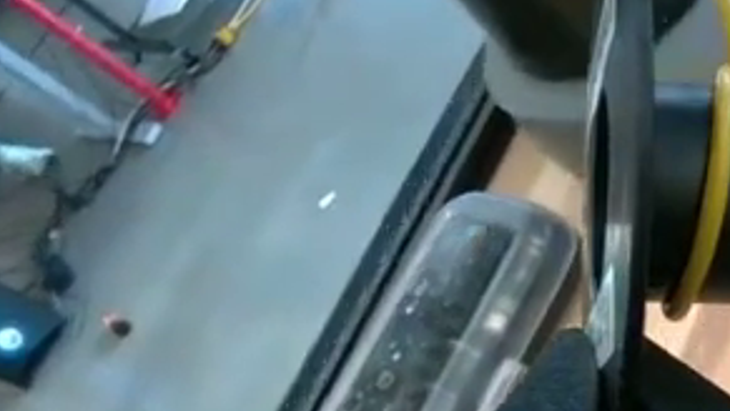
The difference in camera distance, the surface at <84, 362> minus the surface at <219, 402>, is 0.55 m.
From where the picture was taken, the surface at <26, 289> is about 2.88 m away.
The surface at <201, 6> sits 3.27 m from the camera.
